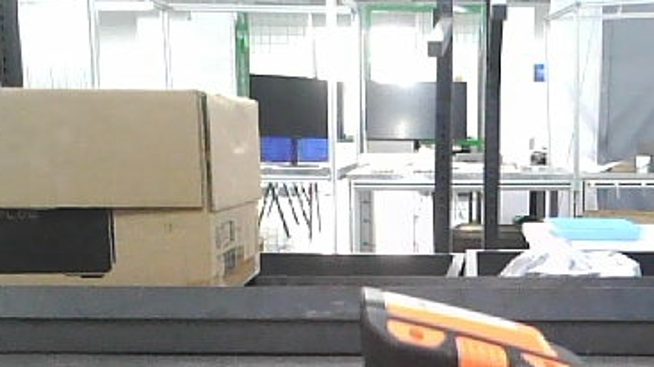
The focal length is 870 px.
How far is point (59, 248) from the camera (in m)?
1.018
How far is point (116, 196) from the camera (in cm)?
100.4
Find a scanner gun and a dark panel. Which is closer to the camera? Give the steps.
Scanner gun: at (474, 364), depth: about 34.5 cm
Dark panel: at (4, 243), depth: about 101.5 cm
Compare the depths: 34.5 < 101.5
Closer to the camera: scanner gun
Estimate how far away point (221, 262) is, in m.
1.078
